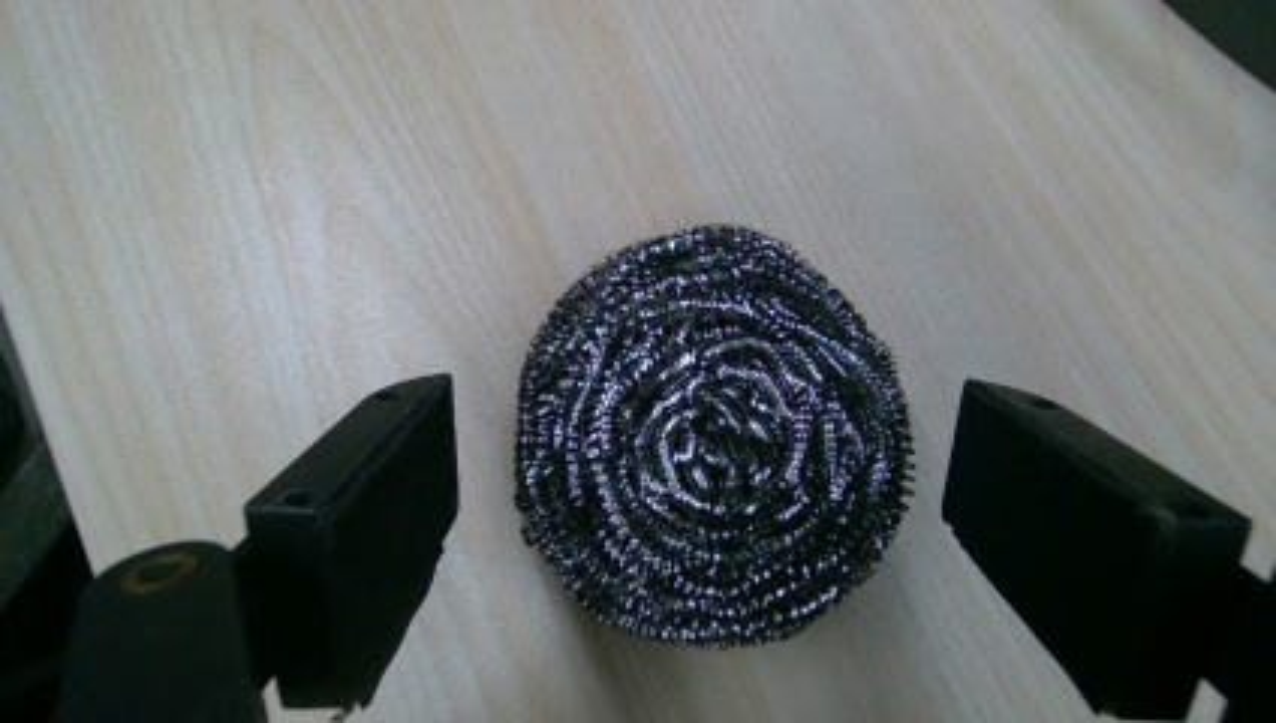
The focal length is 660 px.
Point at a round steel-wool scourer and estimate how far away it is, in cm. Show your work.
Location: (714, 444)
Edge pixels: (573, 286), (838, 598)
Span in the image = √((838 − 573)² + (598 − 286)²) = 409 px
Real span ≈ 5.9 cm
Distance from the camera = focal length × real span / span in the image = 660 × 5.9 / 409 = 9.5 cm
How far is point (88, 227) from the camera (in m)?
0.13
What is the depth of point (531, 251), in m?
0.13
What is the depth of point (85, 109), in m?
0.14
